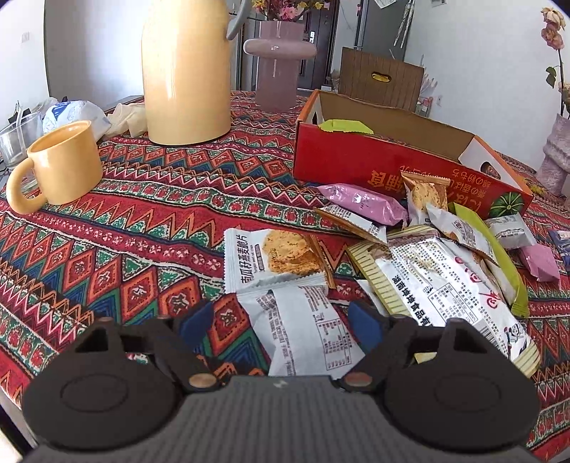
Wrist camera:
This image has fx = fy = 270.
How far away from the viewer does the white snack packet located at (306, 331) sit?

13.8 cm, roughly.

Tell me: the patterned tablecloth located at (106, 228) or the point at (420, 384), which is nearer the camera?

The point at (420, 384) is closer.

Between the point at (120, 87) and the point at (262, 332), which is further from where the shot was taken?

It's the point at (120, 87).

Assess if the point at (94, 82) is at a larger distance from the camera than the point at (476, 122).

yes

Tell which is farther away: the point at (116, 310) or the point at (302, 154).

The farther one is the point at (302, 154).

